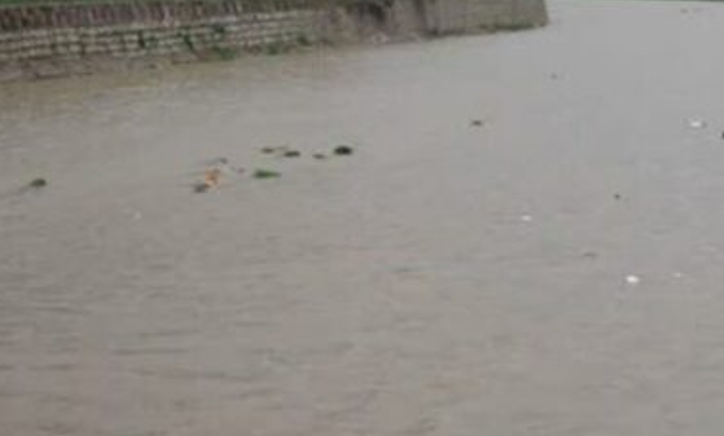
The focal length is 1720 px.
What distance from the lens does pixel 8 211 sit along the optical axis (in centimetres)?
2051

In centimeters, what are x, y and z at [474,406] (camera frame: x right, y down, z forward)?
(74, 124, 1136)

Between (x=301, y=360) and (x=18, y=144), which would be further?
(x=18, y=144)

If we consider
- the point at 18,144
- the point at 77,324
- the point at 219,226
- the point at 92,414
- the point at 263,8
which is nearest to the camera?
the point at 92,414

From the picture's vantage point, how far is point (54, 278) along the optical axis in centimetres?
1608

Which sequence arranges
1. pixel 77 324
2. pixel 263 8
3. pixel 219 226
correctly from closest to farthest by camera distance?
pixel 77 324
pixel 219 226
pixel 263 8

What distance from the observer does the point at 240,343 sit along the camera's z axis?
43.6 ft

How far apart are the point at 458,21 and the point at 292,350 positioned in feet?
193

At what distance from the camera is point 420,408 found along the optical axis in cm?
1133

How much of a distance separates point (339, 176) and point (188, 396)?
12.4 m

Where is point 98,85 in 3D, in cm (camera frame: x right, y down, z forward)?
(-624, -317, 4108)

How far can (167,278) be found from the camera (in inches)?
633

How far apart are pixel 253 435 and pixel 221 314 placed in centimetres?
379

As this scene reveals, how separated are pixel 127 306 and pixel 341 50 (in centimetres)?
4282

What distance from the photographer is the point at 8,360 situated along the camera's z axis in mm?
12683

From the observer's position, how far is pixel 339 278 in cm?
1603

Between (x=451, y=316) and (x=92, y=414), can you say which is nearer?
(x=92, y=414)

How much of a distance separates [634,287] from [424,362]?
134 inches

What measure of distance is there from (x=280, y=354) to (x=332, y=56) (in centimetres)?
4147

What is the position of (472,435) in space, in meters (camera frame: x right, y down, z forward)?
(0.68, 1.35, 10.69)

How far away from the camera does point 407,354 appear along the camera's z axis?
12843 mm

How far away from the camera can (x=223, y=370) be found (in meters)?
12.4

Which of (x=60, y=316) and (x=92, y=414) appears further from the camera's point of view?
(x=60, y=316)
